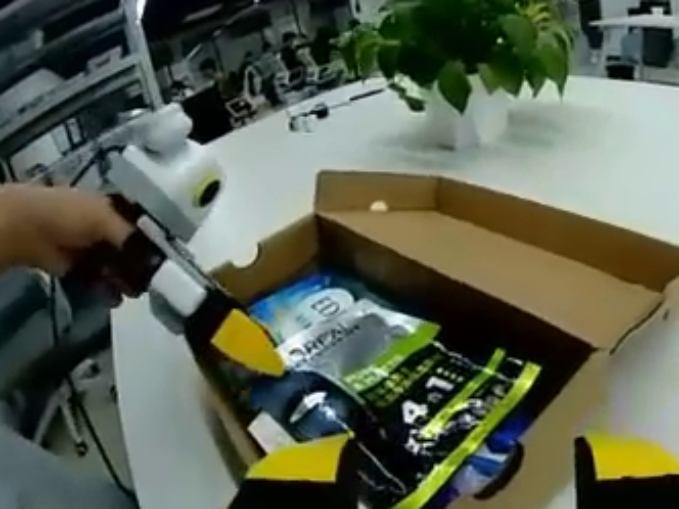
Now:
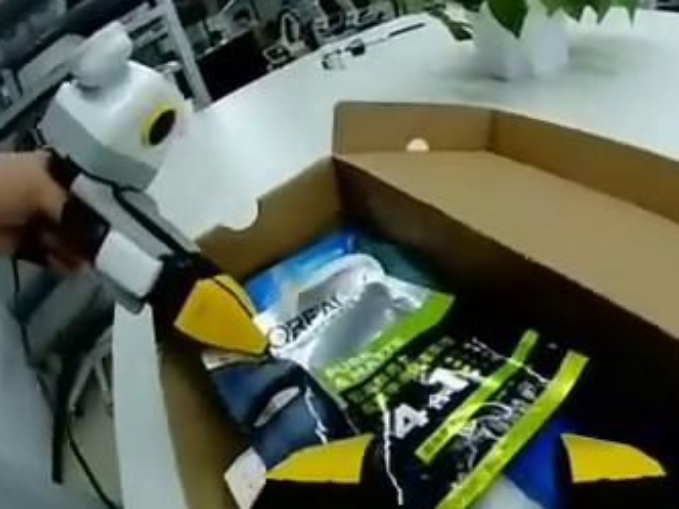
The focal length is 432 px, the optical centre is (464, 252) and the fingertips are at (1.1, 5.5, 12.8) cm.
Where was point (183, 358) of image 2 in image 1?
[211, 372]
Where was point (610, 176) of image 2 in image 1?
[528, 229]
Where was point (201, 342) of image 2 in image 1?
[233, 359]
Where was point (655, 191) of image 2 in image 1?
[561, 238]
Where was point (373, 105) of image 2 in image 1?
[345, 173]
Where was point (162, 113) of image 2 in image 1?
[211, 182]
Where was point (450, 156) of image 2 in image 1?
[404, 214]
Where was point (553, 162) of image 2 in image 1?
[485, 219]
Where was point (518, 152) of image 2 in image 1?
[457, 211]
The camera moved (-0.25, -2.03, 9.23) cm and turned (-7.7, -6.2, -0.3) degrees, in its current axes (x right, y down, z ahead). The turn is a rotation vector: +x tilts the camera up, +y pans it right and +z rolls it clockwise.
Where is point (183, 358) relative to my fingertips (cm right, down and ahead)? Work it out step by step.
Same point in image 1: (211, 372)
Lens distortion: large, but it has little effect on this depth
With the camera's turn undone = (211, 372) rotated by (7.7, 6.2, 0.3) degrees = (275, 306)
Shift in x = 275 - 183 = 92 px
Pixels from centre = 275 - 464 = -189 px
Depth = (focal length × move right - pixels from centre × move ahead) / shift = (432 × (-0.25) - (-189) × 9.23) / 92 = (-108 - (-1744.47)) / 92 = 1636.47 / 92 = 17.8 cm
Right of the camera ≈ -14.1 cm
Down from the camera ≈ 5.3 cm
From the fingertips = (right, down, depth) - fingertips = (-14.1, 5.3, 17.8) - (1.1, 5.5, 12.8) = (-15.2, -0.2, 5.0) cm
If I closed now, would that point be between the fingertips? no
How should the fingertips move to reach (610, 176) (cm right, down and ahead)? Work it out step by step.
Same point in image 1: (528, 229)
Lens distortion: too large to triangulate
Depth ≈ 28.8 cm
Right of the camera ≈ 10.2 cm
Down from the camera ≈ -5.3 cm
From the fingertips = (right, down, depth) - fingertips = (10.2, -5.3, 28.8) - (1.1, 5.5, 12.8) = (9.1, -10.8, 16.0) cm
If I closed now, would that point be between the fingertips? no
